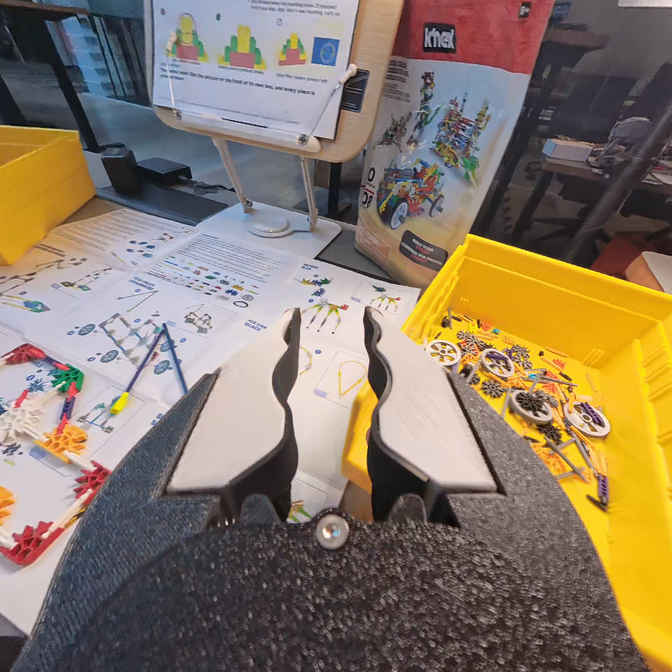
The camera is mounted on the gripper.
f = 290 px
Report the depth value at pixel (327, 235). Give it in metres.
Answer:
Around 0.533 metres.
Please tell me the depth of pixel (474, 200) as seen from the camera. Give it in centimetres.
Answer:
Around 32.0 centimetres.
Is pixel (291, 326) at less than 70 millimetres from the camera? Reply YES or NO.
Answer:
NO
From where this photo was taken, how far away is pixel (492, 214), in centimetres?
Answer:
Roughly 173.6 centimetres.
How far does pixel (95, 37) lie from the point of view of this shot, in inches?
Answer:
It's 158.2 inches away.
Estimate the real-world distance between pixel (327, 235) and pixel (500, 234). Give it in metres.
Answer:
~1.993 metres
